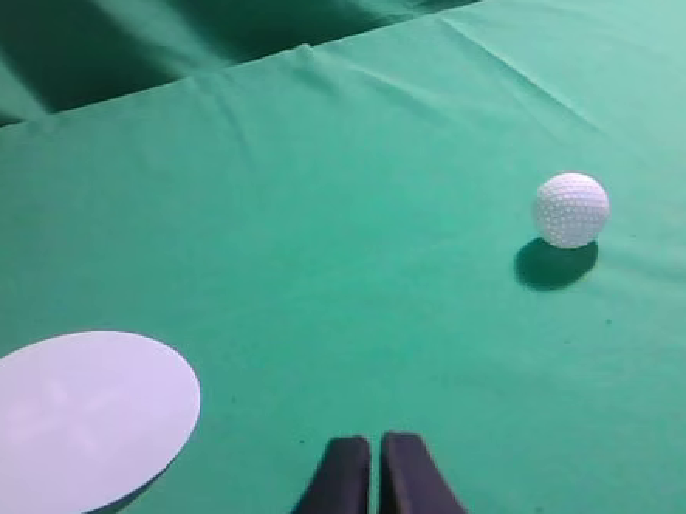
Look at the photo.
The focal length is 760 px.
**Question:** Estimate how far from the lens the ball is. (in cm)
**Answer:** about 39.2 cm

**Question:** How much jaw opening does the ball require? (in cm)
**Answer:** about 3.8 cm

**Question:** What is the depth value of the white round plate? (in cm)
**Answer:** about 35.7 cm

**Question:** Give me the direct distance from the white round plate @ (76,418) to the ball @ (572,202). (in cm)
**Answer:** about 26.5 cm

